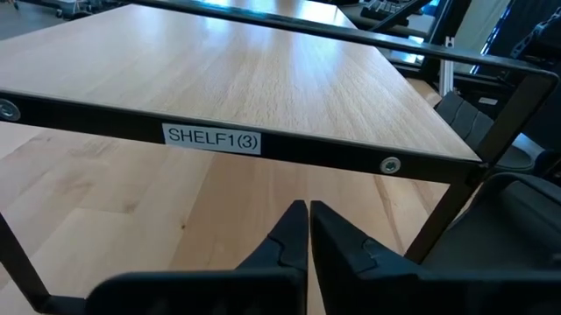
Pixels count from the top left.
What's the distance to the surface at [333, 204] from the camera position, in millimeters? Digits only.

286

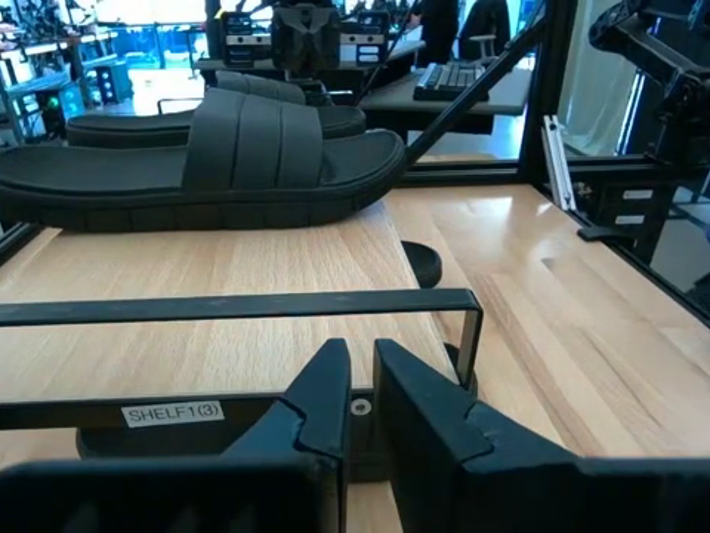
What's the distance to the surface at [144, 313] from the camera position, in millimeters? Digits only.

139

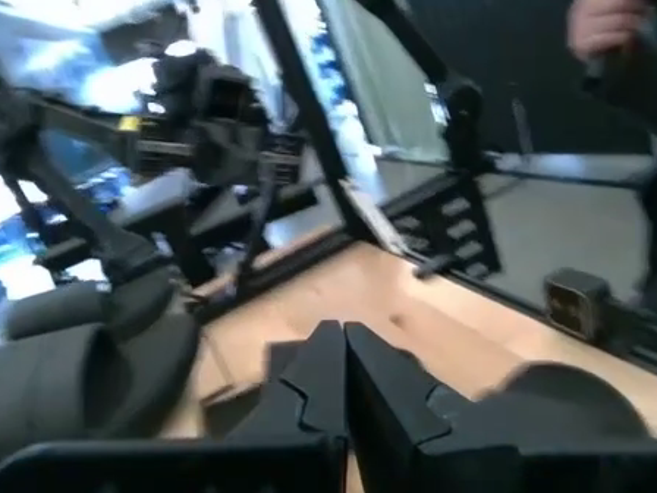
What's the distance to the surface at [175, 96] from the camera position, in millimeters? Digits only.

516

